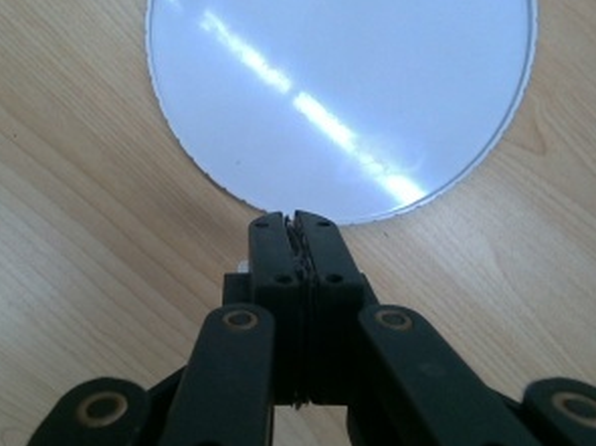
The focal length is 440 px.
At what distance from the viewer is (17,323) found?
8.11 inches

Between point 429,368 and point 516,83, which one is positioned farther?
point 516,83

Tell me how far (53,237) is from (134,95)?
80 mm

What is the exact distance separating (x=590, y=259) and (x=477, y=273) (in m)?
0.054

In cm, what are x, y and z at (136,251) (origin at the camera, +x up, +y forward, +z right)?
(-1.4, 20.7, -7.9)

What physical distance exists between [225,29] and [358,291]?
0.523 feet

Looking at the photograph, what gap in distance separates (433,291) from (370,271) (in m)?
0.032

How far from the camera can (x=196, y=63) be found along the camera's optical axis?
0.197 metres

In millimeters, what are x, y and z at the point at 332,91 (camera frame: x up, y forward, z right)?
(60, 202, 15)

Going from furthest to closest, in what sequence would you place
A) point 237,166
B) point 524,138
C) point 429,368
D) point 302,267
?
point 524,138
point 237,166
point 302,267
point 429,368

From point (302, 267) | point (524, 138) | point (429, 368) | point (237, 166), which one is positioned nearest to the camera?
point (429, 368)

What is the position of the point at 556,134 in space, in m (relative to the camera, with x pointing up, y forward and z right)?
(0.042, 0.219, 0.120)

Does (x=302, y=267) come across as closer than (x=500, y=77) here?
Yes

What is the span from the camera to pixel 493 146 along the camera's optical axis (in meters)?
0.216

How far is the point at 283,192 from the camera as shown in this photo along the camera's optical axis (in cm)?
19.8

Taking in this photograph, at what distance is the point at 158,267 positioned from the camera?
0.684 ft

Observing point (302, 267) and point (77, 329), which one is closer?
point (302, 267)

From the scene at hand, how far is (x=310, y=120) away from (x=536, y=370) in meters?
0.163

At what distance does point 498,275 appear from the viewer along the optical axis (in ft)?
0.721

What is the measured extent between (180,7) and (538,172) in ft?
0.602

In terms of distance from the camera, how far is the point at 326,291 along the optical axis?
0.270 ft

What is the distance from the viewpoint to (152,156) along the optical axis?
20.4cm

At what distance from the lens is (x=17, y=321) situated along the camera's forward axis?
206mm
